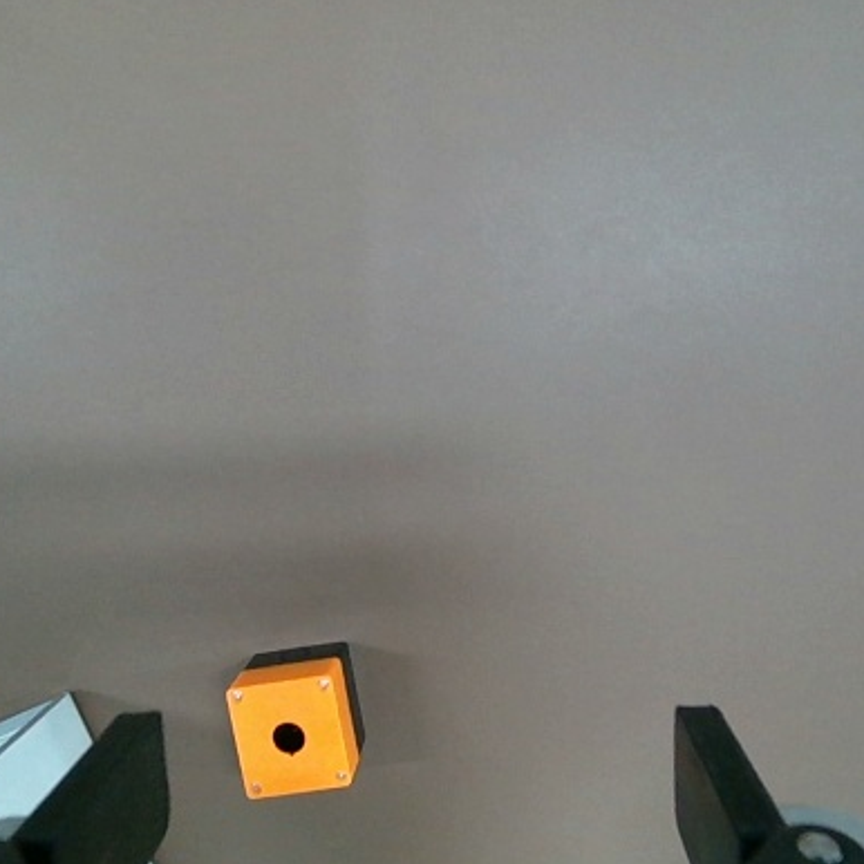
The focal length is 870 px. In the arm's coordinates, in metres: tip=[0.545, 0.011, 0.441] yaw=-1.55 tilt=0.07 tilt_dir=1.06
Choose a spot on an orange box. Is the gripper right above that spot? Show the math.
Orange box: pixel (296, 715)
Going straight down, the gripper lands at: (494, 438)
Gap right in the image ~ -0.132 m
Gap up in the image ~ -0.176 m
Image right, in the arm's axes = (cos(yaw), sin(yaw)) = (cos(-1.55), sin(-1.55)) = (0.021, -1.000)
Image up, in the arm's axes = (-sin(yaw), cos(yaw)) = (1.000, 0.021)
Move = gap right * image right + gap up * image up = -0.132 * (0.021, -1.000) + (-0.176) * (1.000, 0.021) = (-0.179, 0.128) m
Goal = tip + move = (0.545, 0.011) + (-0.179, 0.128) = (0.366, 0.139) m
Length of the move = sqrt((-0.179)**2 + 0.128**2) = 0.220 m
Lined up (within 0.02 m)? 0.220 >= 0.02, so no
